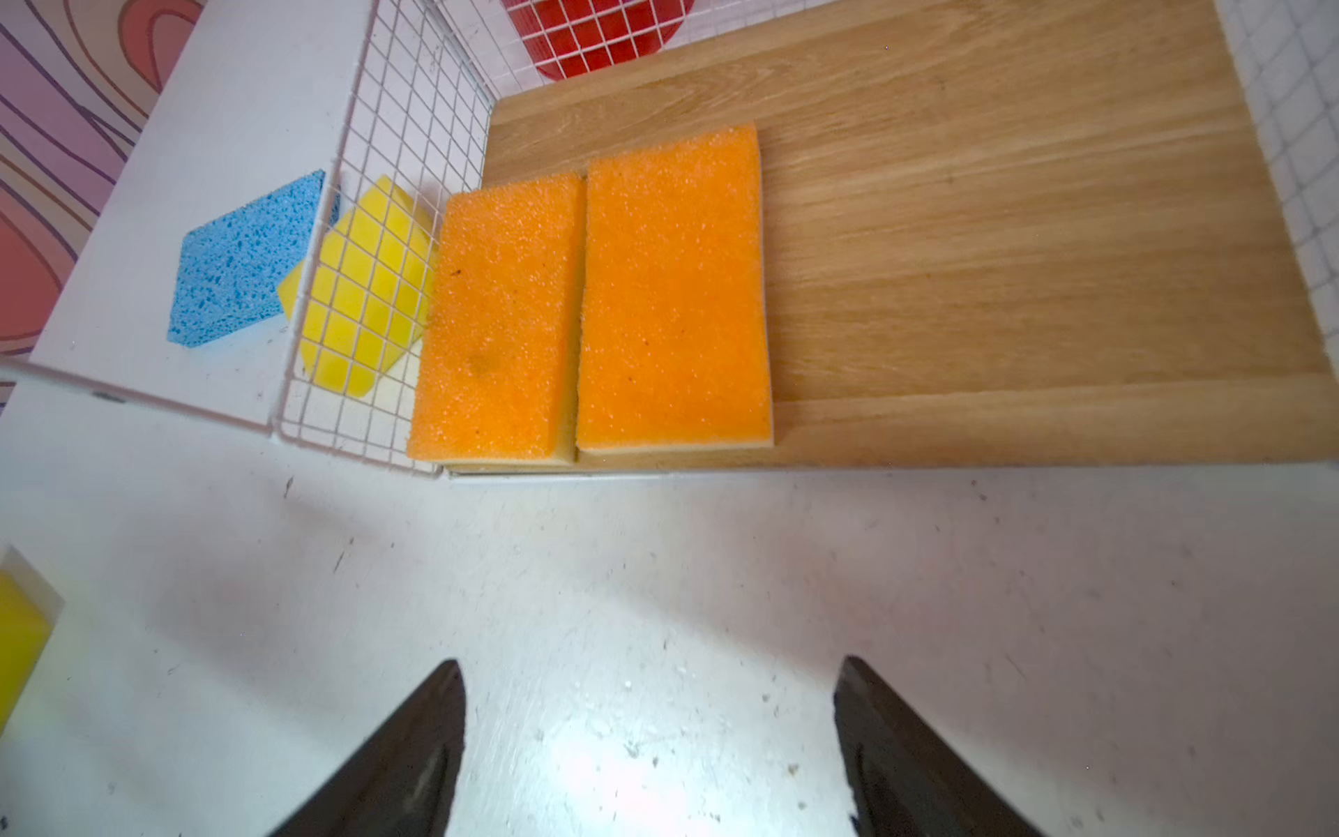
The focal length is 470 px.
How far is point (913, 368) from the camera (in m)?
0.16
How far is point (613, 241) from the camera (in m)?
0.18
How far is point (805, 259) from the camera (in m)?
0.18
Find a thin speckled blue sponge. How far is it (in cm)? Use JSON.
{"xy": [244, 251], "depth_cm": 29.0}
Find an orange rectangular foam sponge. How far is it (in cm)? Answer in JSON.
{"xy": [676, 379], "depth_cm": 16.2}
